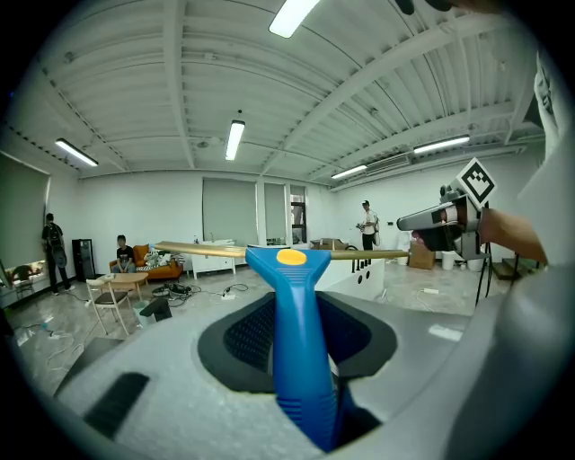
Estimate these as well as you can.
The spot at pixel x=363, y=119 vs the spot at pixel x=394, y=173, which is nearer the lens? The spot at pixel x=363, y=119.
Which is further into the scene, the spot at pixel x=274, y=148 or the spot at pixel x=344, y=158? The spot at pixel x=344, y=158.
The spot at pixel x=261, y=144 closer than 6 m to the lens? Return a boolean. True
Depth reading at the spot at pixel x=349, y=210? 5.18 m.
